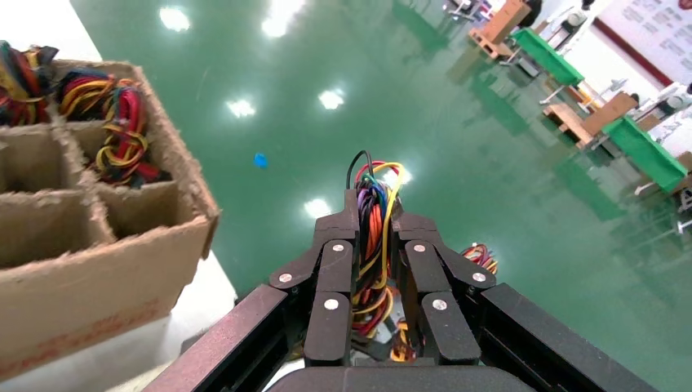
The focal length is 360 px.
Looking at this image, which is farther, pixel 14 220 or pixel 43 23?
pixel 43 23

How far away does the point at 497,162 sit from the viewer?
2971 mm

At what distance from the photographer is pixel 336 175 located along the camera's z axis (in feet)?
6.536

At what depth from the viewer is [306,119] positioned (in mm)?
2152

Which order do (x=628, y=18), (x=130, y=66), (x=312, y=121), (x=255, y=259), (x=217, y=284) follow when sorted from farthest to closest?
(x=628, y=18) > (x=312, y=121) > (x=255, y=259) > (x=217, y=284) > (x=130, y=66)

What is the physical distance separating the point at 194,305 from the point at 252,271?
2.733 feet

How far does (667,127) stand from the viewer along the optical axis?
3.917 metres

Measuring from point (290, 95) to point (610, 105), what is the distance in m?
3.521

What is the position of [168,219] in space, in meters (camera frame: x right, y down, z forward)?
(-0.231, 0.025, 0.455)

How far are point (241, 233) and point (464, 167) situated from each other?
1.799 metres

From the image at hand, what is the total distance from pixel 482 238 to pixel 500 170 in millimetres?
905

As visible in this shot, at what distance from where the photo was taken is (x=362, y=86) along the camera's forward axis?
8.854ft

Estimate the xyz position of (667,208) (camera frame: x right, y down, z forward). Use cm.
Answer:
(376.6, 10.4, 416.7)

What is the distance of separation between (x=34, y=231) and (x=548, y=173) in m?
3.676

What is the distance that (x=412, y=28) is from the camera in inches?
155.51

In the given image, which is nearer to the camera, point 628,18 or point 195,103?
point 195,103

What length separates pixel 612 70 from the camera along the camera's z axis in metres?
4.452

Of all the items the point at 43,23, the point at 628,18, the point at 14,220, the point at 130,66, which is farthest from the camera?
the point at 628,18

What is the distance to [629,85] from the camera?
4402 mm

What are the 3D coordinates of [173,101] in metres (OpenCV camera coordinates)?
(-0.862, -0.483, 1.743)

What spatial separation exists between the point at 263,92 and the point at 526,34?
141.84 inches

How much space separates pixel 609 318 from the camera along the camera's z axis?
7.711 ft

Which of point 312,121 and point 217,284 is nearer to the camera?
point 217,284
